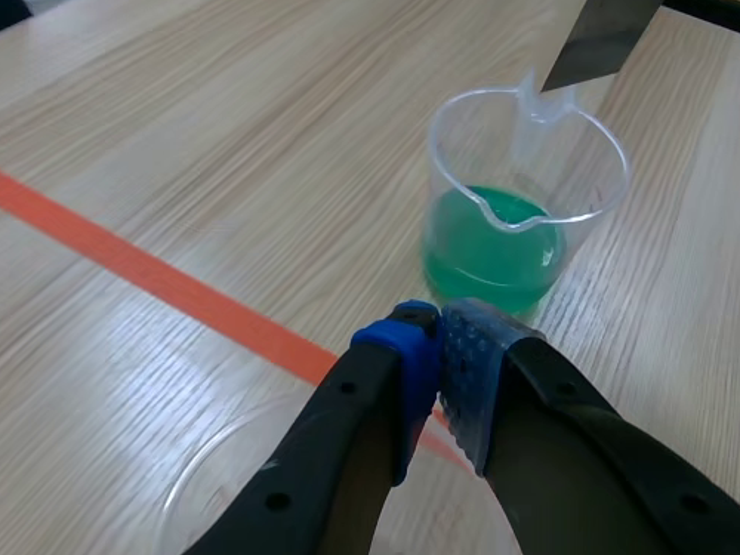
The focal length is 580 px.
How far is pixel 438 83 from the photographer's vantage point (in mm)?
441

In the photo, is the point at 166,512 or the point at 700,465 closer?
the point at 166,512

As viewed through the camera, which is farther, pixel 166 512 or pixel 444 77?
pixel 444 77

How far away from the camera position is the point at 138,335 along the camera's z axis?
0.918 ft

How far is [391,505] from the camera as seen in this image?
0.238 meters

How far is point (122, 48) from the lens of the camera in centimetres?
42.8

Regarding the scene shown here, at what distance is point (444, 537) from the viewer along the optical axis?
231 mm

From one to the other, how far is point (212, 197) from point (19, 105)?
0.486ft

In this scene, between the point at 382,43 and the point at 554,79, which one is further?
the point at 382,43

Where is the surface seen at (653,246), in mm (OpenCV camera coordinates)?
(175, -19, 352)

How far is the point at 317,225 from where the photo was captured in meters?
0.336

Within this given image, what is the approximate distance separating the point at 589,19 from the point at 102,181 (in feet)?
0.894

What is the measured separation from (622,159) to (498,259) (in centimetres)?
7.3

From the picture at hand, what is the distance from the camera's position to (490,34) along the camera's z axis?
19.53 inches

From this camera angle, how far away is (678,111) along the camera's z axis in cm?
45.0

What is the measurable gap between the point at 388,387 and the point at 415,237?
252mm

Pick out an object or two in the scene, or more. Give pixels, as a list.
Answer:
- green beaker (508, 219)

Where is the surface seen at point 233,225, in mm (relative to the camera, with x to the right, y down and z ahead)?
(-76, -29, 330)
